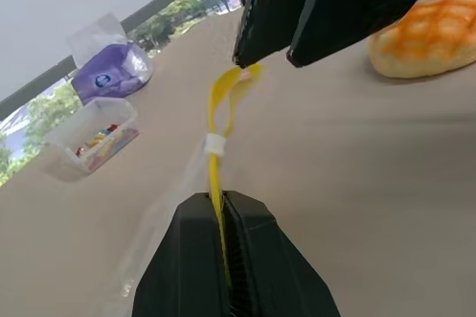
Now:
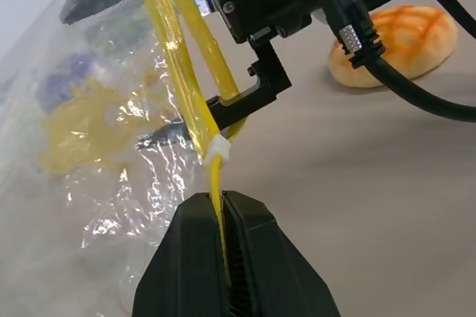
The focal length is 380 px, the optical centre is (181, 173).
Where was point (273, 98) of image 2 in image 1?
moved
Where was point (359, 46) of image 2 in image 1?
moved
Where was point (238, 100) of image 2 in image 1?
moved
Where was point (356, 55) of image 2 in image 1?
moved
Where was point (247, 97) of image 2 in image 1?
moved
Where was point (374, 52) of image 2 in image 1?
moved
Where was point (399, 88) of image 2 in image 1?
moved
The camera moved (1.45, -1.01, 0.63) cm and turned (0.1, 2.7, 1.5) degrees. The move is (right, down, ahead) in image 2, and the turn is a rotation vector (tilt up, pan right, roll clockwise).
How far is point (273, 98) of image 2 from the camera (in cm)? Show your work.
In image 1: it moved, so can't triangulate
Estimated depth ≈ 17.7 cm
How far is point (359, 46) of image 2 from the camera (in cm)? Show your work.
In image 1: it moved, so can't triangulate
Estimated depth ≈ 12.4 cm
